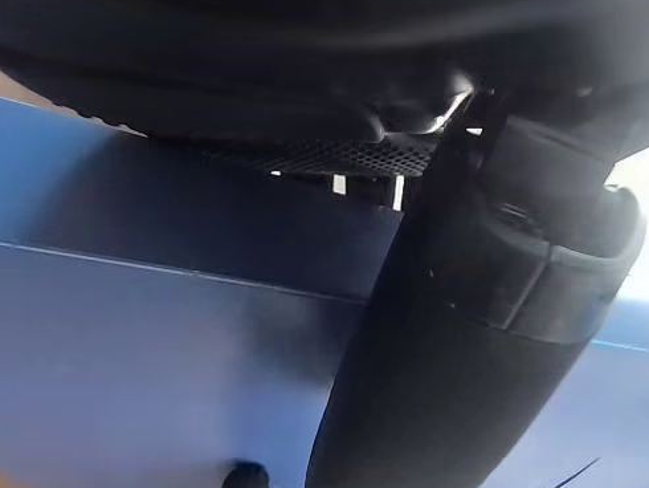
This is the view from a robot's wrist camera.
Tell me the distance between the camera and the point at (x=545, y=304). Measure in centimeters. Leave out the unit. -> 4.7
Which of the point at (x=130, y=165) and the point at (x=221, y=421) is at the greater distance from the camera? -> point at (x=221, y=421)
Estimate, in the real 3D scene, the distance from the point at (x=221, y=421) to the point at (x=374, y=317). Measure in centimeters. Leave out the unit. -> 9.9
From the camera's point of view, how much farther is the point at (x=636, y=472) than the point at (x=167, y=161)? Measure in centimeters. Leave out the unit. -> 4.8
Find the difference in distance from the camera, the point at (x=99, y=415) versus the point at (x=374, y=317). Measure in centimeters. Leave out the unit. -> 7.4
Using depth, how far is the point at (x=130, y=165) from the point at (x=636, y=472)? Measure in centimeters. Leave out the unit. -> 21.4
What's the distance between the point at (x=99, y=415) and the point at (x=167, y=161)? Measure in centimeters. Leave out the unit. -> 9.2
